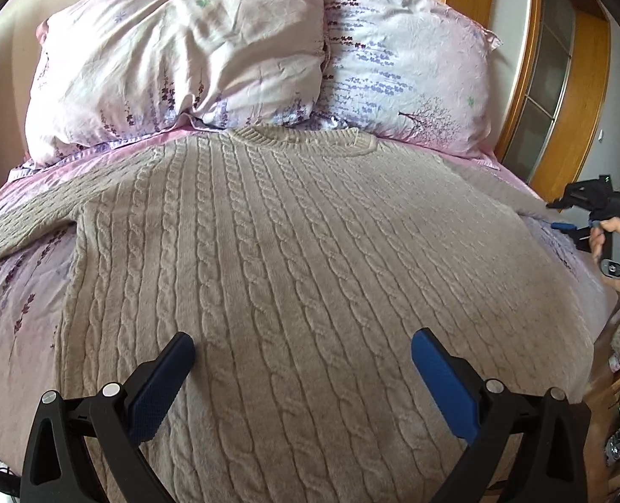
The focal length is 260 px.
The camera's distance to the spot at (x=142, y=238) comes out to 155 millimetres.
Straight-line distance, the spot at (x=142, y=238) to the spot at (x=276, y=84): 285 millimetres.
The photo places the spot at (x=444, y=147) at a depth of 443 millimetres.
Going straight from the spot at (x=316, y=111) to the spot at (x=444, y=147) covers 263 millimetres.
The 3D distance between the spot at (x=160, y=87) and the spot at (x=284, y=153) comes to 206 millimetres.
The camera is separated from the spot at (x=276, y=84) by 313 millimetres.
